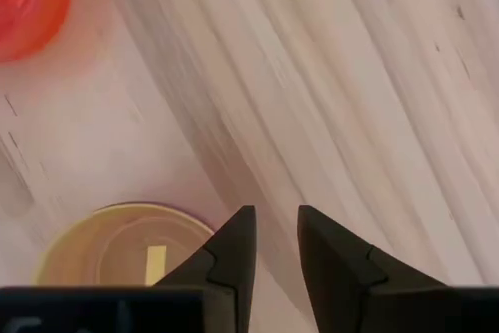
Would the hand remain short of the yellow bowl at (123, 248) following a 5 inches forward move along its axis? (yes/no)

no

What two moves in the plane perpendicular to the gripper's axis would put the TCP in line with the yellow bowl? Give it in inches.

3.9 inches left / 3.1 inches down

